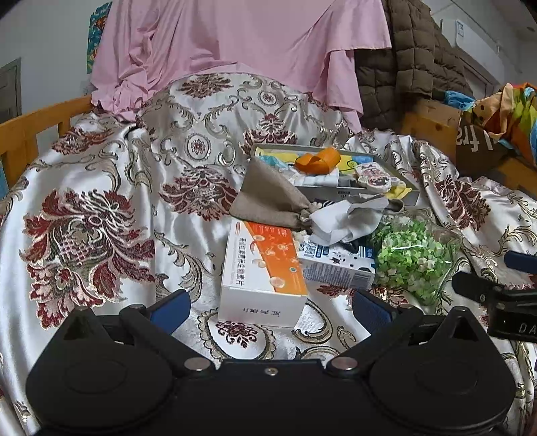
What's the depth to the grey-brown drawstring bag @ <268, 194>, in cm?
It's 39.0 cm away.
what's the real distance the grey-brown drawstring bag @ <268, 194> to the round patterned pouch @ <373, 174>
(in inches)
Roughly 8.6 in in a straight line.
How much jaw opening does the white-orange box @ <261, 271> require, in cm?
It measures about 7.7 cm.
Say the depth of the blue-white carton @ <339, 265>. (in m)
0.299 m.
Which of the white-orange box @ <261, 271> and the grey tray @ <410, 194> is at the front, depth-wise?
The white-orange box, I think.
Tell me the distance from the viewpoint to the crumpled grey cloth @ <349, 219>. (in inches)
It's roughly 12.7 in from the lens.
